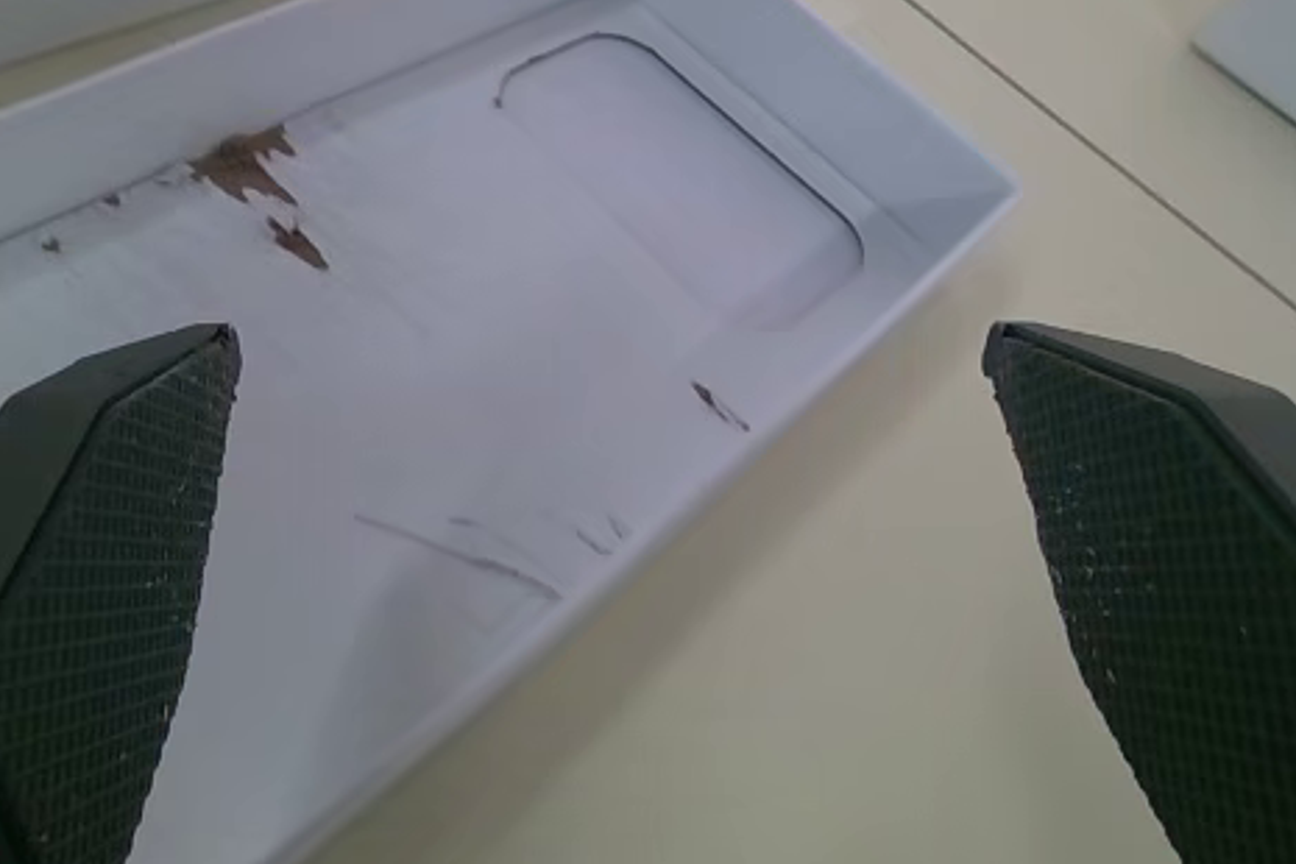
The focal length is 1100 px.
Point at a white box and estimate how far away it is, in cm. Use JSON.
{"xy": [578, 216], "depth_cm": 20.5}
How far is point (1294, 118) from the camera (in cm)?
28.6
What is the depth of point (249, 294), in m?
0.174
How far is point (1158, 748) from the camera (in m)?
0.076
